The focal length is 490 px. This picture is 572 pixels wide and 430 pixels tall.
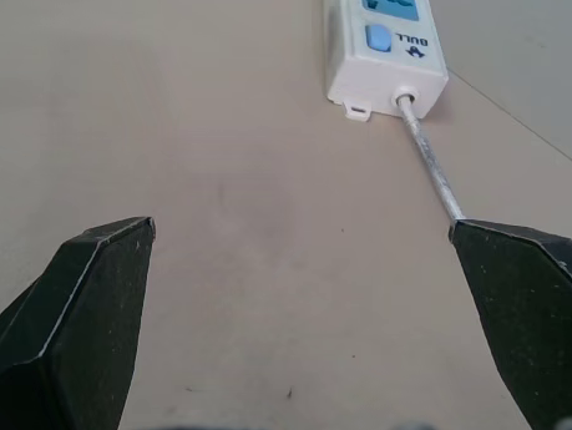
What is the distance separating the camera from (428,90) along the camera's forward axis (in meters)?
0.258

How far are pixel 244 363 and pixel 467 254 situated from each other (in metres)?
0.108

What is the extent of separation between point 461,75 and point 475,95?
0.051 ft

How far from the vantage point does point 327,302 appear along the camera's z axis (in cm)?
20.6

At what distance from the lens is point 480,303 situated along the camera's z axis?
95 millimetres

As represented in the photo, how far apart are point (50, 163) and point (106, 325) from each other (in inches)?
6.07

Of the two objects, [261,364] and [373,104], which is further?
[373,104]

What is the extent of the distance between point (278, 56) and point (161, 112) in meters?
0.085

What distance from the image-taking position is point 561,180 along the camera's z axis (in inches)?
11.24

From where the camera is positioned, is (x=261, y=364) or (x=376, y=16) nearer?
(x=261, y=364)

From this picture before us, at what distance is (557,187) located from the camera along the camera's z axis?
28.1 centimetres

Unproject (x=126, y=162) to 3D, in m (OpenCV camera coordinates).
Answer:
(-0.072, -0.024, 0.216)

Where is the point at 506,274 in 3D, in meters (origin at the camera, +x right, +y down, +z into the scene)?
(0.037, 0.010, 0.085)

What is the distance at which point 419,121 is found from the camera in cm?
27.3

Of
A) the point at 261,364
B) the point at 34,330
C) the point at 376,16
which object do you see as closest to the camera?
the point at 34,330

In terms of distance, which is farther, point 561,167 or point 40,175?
point 561,167

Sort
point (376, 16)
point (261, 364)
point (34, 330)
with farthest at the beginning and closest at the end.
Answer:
point (376, 16), point (261, 364), point (34, 330)

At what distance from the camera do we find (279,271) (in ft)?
0.685

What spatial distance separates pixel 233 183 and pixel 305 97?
0.075 meters

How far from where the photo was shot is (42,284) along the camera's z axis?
6.7cm

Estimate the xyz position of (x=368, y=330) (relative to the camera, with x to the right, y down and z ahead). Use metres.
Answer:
(0.033, 0.046, 0.201)

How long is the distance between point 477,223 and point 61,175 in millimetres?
171

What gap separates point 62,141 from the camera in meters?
0.213
